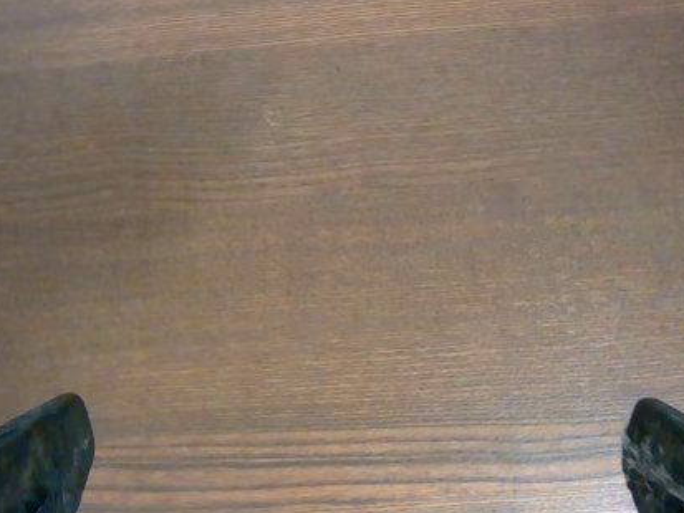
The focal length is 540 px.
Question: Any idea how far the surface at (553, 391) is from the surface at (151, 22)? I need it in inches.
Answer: 13.3 in

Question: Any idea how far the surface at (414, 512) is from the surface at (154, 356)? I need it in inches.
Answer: 6.4 in

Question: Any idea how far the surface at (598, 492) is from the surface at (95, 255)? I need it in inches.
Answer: 12.1 in

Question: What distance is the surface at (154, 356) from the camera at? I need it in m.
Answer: 0.304 m

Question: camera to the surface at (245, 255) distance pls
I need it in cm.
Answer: 31.5 cm

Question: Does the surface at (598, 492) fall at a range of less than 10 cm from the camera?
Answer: No

